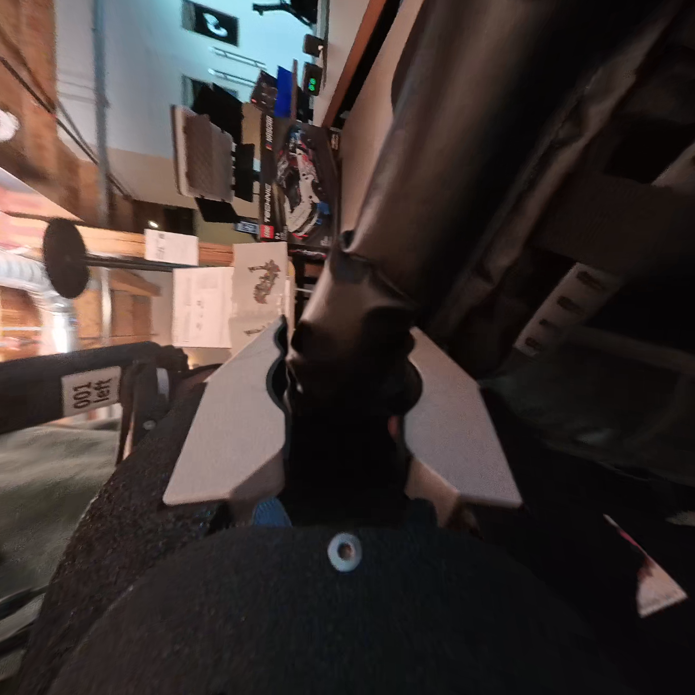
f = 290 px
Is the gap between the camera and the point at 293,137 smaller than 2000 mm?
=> yes
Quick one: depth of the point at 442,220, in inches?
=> ~4.2 in
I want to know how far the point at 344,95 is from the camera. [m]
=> ~0.842 m
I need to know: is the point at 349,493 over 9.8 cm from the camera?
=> yes
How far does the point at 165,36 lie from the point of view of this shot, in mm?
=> ~4329 mm
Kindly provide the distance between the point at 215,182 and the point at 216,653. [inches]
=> ~43.5 in
